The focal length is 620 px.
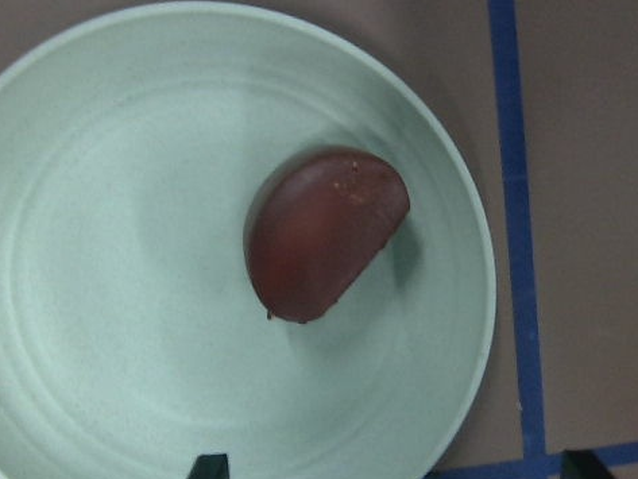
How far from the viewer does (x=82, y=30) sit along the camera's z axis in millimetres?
201

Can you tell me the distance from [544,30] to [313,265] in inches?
4.90

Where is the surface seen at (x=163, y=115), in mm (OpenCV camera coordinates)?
(-55, -44, 227)

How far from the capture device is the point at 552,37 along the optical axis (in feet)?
0.754

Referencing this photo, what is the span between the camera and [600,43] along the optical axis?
231mm

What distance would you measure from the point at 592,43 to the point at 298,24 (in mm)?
113

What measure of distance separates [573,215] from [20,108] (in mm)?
204

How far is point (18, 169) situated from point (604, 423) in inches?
9.80

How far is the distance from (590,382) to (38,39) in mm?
250

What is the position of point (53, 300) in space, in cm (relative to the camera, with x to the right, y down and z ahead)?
(-9.9, 2.3, 23.7)

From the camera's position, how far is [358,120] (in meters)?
0.227

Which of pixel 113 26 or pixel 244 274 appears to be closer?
pixel 113 26

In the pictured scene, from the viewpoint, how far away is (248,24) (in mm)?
206

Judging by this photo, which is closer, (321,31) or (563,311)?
(321,31)

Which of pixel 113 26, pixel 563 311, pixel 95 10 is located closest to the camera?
pixel 113 26

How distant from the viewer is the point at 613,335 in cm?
25.0

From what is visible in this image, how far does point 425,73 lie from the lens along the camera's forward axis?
0.759 feet

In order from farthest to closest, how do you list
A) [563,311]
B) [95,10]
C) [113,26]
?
[563,311], [95,10], [113,26]

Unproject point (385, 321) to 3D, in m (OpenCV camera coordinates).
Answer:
(0.026, 0.032, 0.243)

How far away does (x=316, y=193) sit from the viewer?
0.648 ft

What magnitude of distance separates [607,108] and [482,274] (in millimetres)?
82

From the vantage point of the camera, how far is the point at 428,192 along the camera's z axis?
228mm
